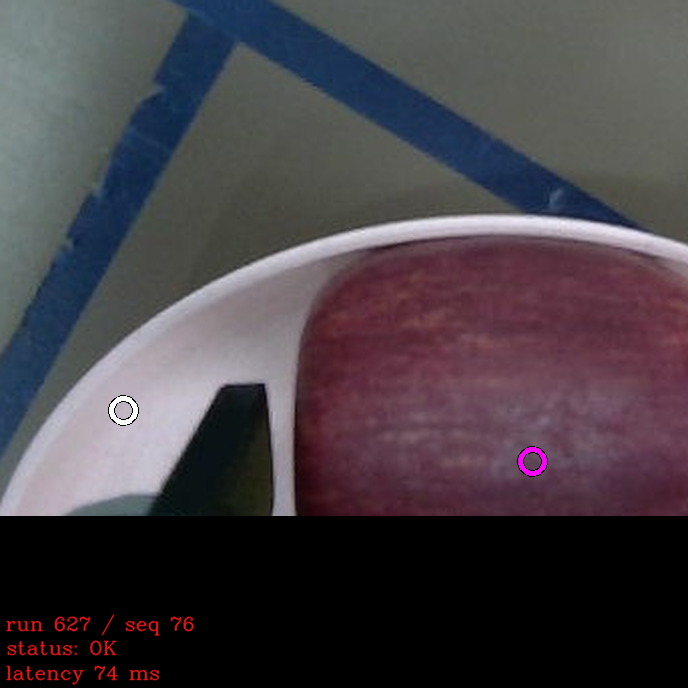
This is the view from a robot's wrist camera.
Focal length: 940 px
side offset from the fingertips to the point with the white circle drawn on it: 7.6 cm left
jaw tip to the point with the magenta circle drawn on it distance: 4.1 cm
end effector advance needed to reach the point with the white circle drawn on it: 0.9 cm
